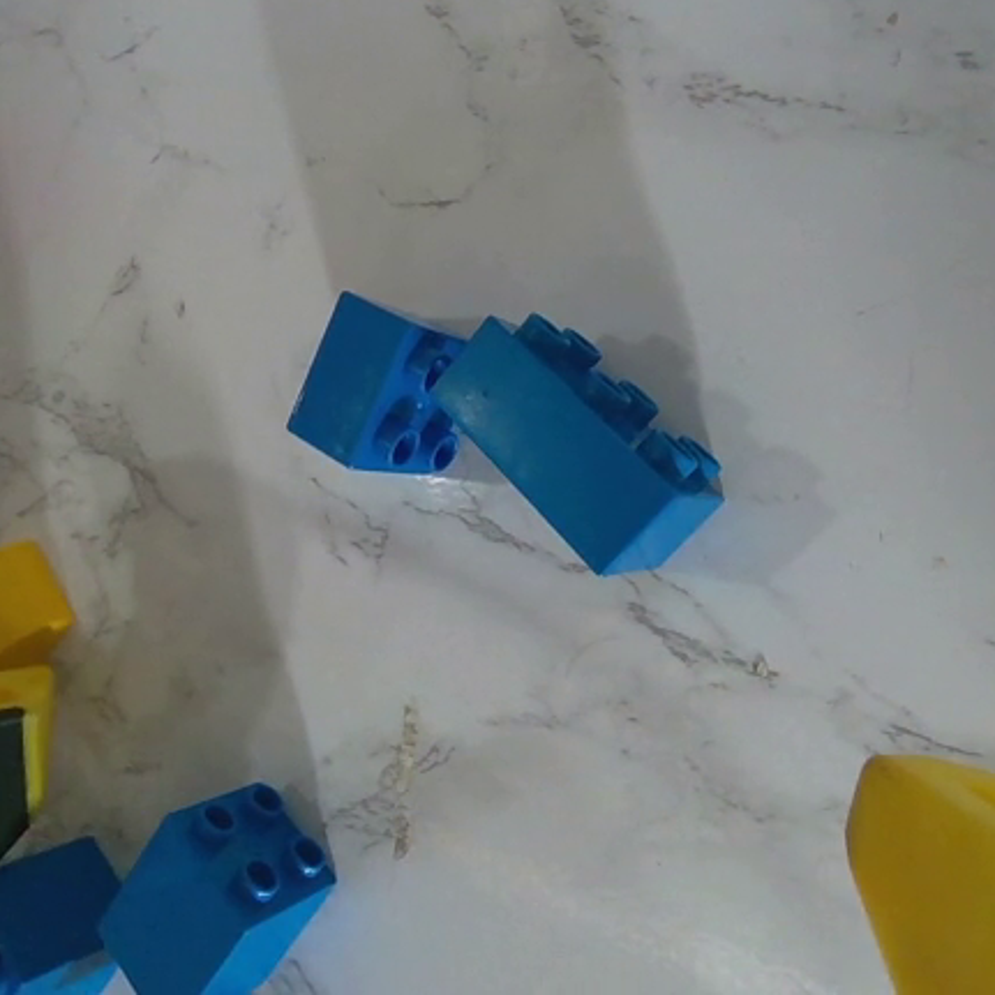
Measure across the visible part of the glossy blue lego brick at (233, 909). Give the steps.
Real size ~ 4.1 cm
Edge pixels: (146, 849), (290, 949)
Size in pixels = sqrt((290 - 146)**2 + (949 - 849)**2) = 175 px
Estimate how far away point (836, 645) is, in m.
0.159
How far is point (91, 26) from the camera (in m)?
0.287
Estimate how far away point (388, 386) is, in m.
0.178
